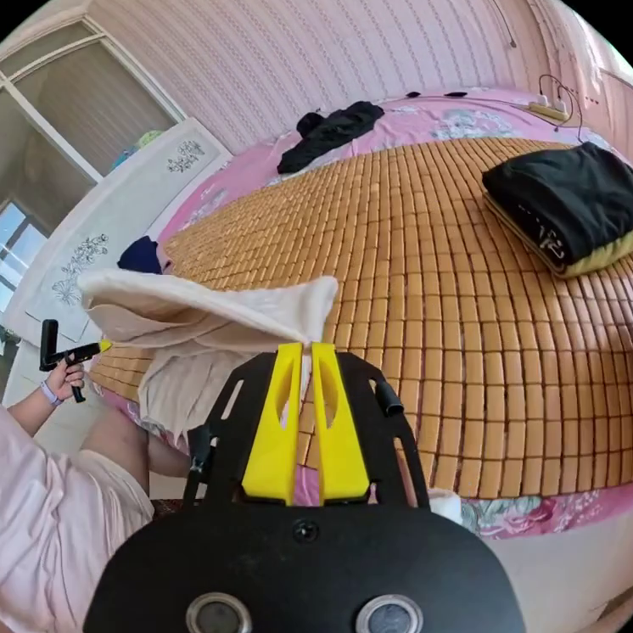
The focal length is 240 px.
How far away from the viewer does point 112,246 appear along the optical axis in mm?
801

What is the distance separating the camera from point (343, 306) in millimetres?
301

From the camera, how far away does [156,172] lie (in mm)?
982

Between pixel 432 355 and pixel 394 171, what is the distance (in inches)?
16.28

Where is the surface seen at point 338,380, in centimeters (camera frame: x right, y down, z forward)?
(0.9, 2.5, 9.0)

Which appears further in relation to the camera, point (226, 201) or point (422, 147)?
point (226, 201)

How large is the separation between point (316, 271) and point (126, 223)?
1075 mm

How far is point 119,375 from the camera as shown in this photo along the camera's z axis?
0.496 meters

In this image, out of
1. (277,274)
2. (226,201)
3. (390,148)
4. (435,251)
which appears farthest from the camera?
(226,201)

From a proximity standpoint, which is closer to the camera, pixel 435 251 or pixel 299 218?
pixel 435 251

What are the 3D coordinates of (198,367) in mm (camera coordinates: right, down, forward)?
(-184, 77, 339)

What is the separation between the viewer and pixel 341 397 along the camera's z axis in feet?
0.270

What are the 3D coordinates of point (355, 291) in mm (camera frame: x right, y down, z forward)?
(50, -33, 306)

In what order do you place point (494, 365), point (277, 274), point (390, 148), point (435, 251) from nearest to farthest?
point (494, 365), point (435, 251), point (277, 274), point (390, 148)

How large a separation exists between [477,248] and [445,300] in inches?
3.86

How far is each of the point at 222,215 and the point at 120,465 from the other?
0.761 m

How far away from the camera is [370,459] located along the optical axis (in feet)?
0.199

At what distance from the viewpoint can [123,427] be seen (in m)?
0.401

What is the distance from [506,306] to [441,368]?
103mm

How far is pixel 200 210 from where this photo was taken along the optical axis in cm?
94.9

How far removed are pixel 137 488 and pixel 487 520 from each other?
0.519 meters

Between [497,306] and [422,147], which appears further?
[422,147]

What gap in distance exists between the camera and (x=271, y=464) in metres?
0.059
